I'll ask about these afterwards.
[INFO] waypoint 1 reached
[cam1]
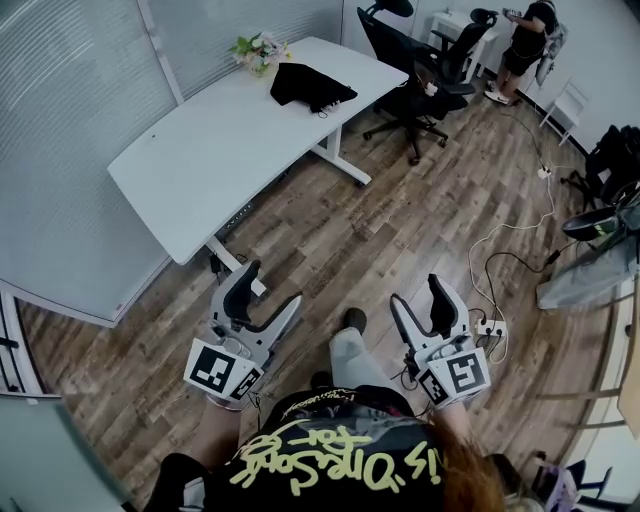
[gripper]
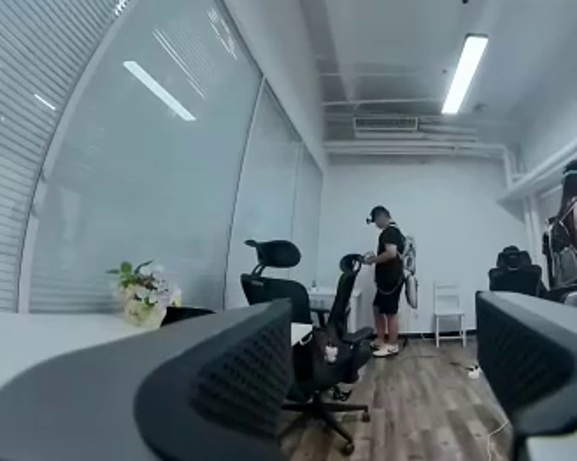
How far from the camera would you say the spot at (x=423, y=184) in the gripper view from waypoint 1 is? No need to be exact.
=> 3.5 m.
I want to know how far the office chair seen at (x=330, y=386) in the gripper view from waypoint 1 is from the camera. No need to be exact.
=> 1.4 m.
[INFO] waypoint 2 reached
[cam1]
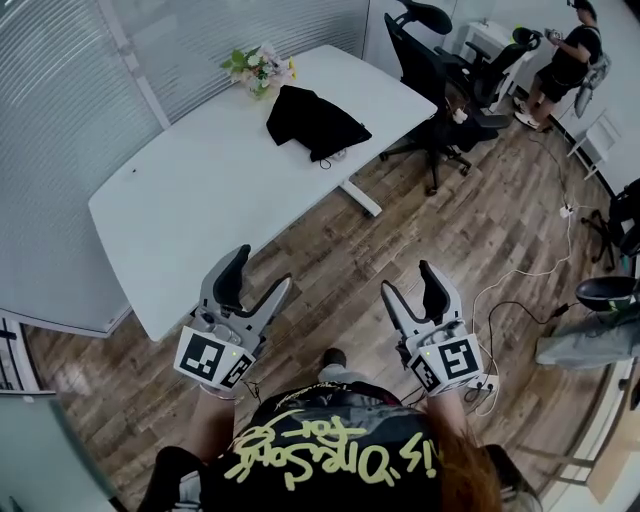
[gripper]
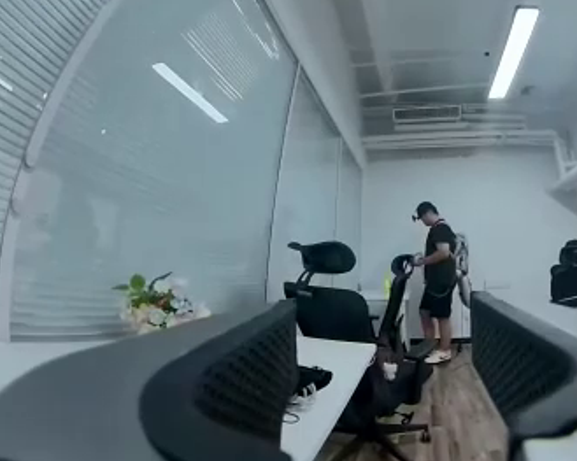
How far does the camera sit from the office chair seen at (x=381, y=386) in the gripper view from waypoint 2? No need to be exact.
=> 1.1 m.
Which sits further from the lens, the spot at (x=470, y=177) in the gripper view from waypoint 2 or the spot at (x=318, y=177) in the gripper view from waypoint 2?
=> The spot at (x=470, y=177) in the gripper view from waypoint 2.
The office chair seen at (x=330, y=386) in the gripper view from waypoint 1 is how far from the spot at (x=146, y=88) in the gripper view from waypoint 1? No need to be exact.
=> 1.6 m.
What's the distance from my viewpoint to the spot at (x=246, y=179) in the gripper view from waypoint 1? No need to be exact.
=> 1.8 m.
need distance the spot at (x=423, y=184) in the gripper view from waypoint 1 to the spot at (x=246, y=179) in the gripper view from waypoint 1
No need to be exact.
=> 2.8 m.
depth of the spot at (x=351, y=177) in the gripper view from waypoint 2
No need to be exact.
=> 3.0 m.
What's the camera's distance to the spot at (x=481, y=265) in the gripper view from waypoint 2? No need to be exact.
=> 2.8 m.
